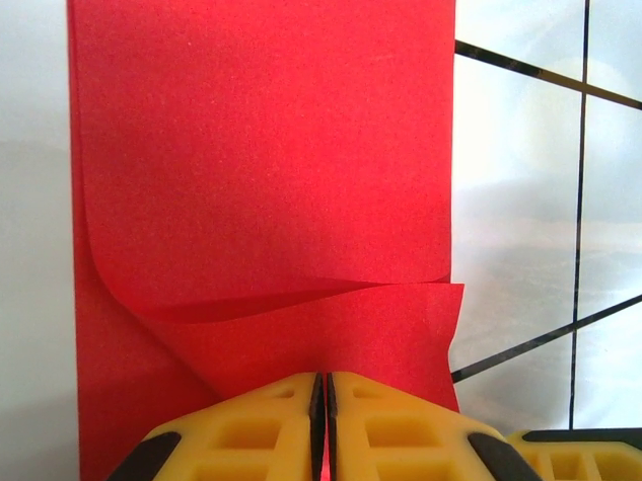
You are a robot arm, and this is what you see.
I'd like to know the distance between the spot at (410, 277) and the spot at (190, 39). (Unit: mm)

78

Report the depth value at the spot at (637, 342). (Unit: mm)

219

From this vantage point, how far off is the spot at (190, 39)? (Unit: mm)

73

